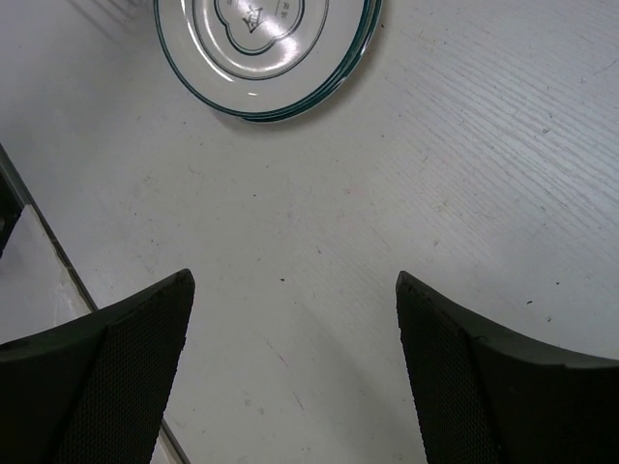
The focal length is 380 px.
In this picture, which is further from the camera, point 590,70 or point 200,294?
point 200,294

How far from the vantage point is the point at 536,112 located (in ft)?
0.78

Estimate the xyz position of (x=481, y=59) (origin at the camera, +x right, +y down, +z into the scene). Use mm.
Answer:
(116, -120, 253)

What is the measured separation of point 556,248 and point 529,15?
0.15 meters

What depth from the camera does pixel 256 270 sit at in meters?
0.34

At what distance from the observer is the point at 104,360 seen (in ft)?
0.28

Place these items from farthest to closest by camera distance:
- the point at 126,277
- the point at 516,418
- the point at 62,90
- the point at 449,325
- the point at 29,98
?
the point at 29,98 > the point at 62,90 > the point at 126,277 > the point at 449,325 > the point at 516,418

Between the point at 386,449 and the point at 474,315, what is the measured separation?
0.22 metres

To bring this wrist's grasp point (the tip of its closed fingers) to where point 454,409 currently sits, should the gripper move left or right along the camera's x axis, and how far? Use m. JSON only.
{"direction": "right", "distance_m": 0.040}

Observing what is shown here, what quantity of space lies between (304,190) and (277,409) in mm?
186

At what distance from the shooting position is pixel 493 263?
0.25 m

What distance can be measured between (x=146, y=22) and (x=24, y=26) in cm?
27.3

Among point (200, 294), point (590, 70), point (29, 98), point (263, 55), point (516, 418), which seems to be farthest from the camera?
point (29, 98)

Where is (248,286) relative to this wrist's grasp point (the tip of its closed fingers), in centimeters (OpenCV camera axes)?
(-4.9, 2.7, 19.0)

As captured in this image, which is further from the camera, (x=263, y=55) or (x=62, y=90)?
(x=62, y=90)

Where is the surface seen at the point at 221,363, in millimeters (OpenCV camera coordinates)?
(-81, 117, 350)

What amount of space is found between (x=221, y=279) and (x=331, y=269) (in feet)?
0.37

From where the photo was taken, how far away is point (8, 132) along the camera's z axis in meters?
0.56

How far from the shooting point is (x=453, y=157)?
260 mm

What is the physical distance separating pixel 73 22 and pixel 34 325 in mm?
400

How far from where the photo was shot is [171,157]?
1.279ft

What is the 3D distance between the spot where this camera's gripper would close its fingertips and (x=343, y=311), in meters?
0.15

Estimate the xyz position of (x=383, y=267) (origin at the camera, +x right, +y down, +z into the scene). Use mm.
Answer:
(55, 22, 281)

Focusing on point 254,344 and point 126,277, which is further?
point 126,277

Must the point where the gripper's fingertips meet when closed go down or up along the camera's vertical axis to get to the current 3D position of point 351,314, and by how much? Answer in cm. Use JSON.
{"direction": "down", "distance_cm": 4.3}

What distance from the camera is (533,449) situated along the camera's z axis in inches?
2.45

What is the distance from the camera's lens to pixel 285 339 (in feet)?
1.05
